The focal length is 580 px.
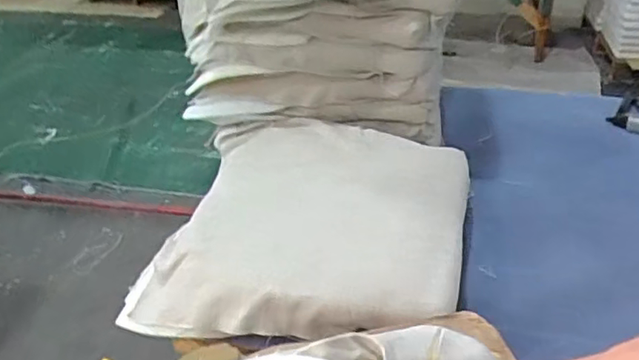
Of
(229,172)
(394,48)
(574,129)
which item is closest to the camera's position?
(229,172)

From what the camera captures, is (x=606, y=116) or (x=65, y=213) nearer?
(x=606, y=116)

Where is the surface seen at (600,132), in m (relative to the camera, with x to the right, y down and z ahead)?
(0.713, -0.119, 1.471)

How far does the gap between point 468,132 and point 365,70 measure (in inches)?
12.66

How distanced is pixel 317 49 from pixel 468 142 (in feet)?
1.442

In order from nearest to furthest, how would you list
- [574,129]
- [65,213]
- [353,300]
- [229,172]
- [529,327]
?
[353,300] < [529,327] < [229,172] < [574,129] < [65,213]

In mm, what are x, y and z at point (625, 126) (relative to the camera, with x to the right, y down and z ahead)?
(788, -139, 1498)

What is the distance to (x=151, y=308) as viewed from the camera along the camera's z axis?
100.9cm

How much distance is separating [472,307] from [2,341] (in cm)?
175.0

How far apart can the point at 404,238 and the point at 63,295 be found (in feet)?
5.725

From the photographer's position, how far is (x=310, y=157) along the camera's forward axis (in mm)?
1156

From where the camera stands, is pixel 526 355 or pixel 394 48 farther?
pixel 394 48

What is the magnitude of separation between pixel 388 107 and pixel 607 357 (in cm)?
101.6

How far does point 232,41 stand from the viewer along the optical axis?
134.8 centimetres

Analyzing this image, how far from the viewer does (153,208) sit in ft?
9.020

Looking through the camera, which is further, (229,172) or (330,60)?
(330,60)

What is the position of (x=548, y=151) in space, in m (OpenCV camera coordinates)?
(0.562, -0.070, 1.422)

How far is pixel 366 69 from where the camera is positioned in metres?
1.297

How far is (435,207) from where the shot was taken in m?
1.048

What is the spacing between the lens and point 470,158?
138.3 centimetres

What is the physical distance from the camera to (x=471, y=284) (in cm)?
106.3

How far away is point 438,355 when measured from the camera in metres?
0.507
